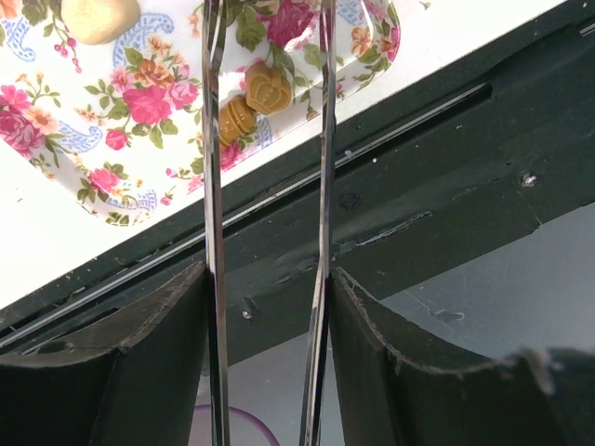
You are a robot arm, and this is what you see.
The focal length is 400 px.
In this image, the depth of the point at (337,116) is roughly 251 mm.
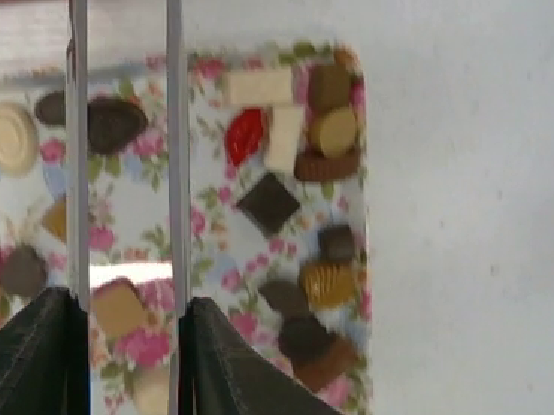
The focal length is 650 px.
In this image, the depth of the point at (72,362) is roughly 126 mm.
